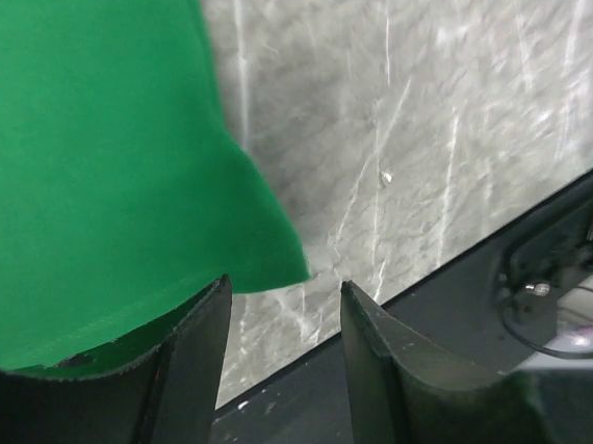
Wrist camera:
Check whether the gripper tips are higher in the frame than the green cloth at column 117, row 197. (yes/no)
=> No.
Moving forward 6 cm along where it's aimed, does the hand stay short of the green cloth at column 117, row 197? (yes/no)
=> No.
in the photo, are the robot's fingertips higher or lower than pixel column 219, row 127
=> Lower.
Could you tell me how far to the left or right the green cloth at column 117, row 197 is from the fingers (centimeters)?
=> left by 7.1
